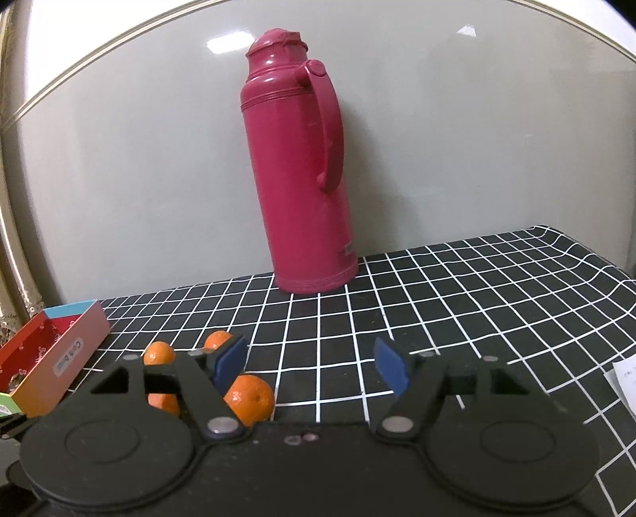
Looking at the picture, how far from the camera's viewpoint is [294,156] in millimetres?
352

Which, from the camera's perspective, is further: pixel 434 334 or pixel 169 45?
pixel 169 45

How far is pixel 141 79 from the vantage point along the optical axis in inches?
16.16

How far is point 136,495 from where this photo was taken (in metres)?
0.032

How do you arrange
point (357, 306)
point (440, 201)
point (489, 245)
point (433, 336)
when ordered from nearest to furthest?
point (433, 336), point (357, 306), point (489, 245), point (440, 201)

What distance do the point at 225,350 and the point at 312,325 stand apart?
24.1 cm

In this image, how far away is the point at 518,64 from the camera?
373mm

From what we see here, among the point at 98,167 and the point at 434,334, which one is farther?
the point at 98,167

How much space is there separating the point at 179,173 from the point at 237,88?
0.605 feet

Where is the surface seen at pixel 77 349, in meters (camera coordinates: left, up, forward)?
(0.324, -0.111, 0.305)

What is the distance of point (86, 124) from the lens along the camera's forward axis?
0.436 metres

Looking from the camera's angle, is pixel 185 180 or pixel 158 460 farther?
pixel 185 180

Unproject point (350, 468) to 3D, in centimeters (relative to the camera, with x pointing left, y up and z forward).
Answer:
(-0.7, -3.6, 4.4)

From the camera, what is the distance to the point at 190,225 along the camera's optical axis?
51.6cm

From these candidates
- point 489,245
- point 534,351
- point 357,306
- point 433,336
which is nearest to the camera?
point 534,351

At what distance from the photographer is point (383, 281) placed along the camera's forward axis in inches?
16.29

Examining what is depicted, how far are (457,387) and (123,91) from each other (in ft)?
2.168

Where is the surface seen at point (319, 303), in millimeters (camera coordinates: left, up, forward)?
(-12, -45, 388)

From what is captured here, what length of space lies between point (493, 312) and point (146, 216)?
23.48 inches

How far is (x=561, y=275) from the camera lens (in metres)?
0.312

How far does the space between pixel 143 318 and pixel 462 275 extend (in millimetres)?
497

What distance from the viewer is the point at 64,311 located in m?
0.385

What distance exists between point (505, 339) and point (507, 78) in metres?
0.504
